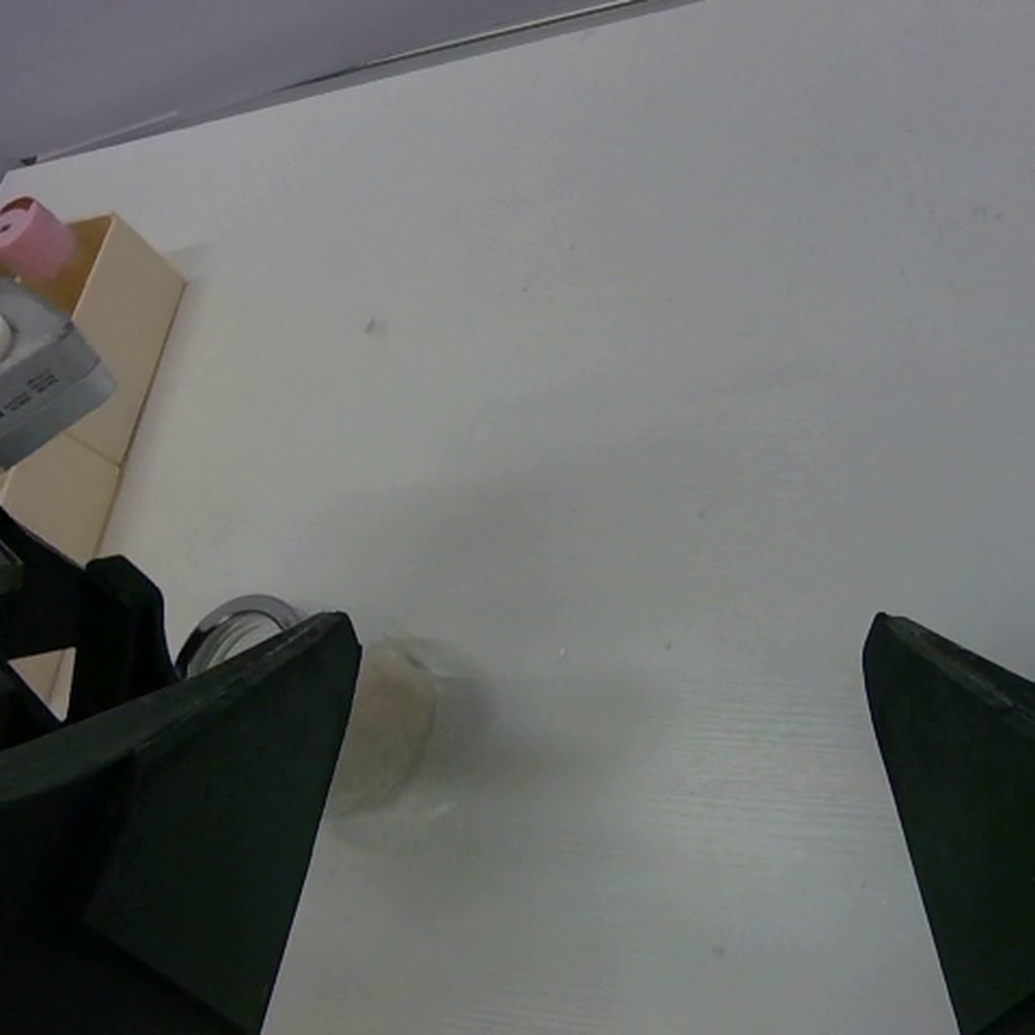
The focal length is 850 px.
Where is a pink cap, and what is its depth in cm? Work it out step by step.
Pixel: (24, 236)
Endpoints: (9, 266), (49, 212)
Size in the image = sqrt((49 - 9)^2 + (266 - 212)^2) = 67 px
True size ≈ 4.4 cm
Distance = focal length * true size / size in the image = 850 * 4.4 / 67 = 55.8 cm
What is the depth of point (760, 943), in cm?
33.5
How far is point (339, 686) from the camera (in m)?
0.143
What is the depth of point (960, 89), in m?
0.493
